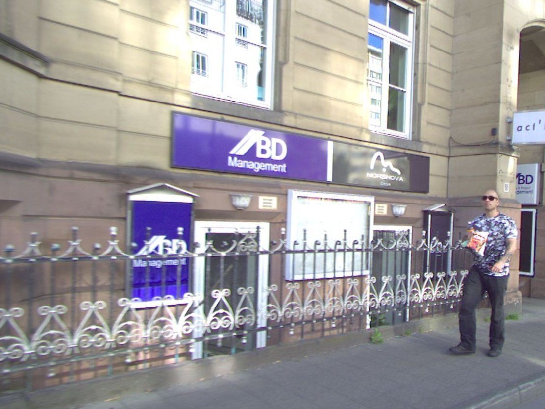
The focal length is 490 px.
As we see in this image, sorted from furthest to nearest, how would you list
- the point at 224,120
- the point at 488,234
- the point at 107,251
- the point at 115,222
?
the point at 224,120
the point at 488,234
the point at 115,222
the point at 107,251

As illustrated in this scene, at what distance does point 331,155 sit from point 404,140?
1.54 meters

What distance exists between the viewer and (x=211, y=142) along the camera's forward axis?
544 centimetres

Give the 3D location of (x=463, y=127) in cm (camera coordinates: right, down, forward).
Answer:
(317, -122, 796)

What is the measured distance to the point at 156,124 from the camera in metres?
5.13

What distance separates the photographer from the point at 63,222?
175 inches

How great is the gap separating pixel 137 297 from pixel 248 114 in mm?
2294

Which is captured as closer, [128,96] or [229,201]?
[128,96]

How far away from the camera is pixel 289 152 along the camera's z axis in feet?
19.9

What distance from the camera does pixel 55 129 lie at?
4474 millimetres

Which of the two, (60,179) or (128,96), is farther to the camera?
(128,96)

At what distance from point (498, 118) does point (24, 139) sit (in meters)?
6.48

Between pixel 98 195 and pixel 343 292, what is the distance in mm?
2731

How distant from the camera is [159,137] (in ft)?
16.9

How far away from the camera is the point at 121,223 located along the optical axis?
474 centimetres

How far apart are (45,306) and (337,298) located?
3532 mm

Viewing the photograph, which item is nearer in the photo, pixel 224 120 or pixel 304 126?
pixel 224 120

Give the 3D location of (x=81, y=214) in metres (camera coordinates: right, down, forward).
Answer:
(-1.67, 0.09, 4.52)

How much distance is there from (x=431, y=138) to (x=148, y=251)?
509 centimetres

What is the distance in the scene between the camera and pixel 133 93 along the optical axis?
16.2 feet

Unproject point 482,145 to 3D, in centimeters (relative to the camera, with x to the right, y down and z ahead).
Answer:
(336, -91, 763)

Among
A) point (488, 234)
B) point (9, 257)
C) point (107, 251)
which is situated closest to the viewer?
point (9, 257)

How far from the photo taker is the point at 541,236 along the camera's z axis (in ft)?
31.5
